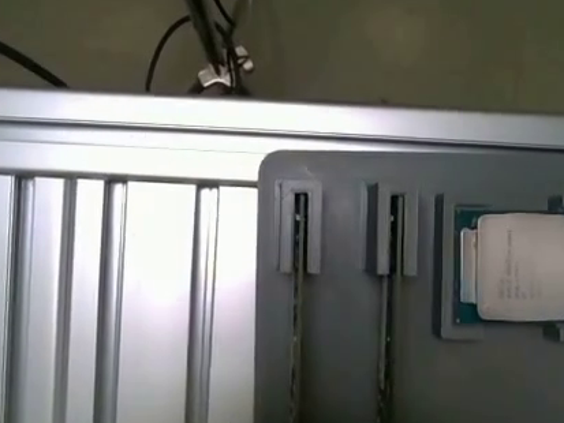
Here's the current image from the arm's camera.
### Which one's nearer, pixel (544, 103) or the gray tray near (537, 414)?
the gray tray near (537, 414)

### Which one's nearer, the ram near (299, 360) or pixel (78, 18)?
the ram near (299, 360)

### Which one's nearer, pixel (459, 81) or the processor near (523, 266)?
the processor near (523, 266)

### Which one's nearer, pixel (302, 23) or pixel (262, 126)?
pixel (262, 126)

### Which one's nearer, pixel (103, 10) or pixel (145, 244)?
pixel (145, 244)

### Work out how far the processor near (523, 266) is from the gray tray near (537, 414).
approx. 6.5 cm

